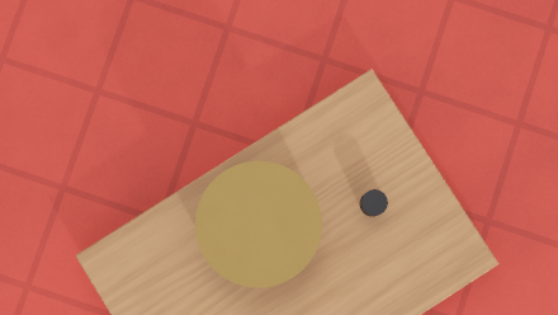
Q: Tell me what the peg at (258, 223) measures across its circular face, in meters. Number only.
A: 0.039
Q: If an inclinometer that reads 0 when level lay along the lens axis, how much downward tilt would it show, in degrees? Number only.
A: 83
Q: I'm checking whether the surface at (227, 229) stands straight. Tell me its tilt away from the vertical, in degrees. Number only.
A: 90
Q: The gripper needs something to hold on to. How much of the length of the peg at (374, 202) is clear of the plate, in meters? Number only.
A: 0.009
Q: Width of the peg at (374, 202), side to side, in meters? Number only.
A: 0.008
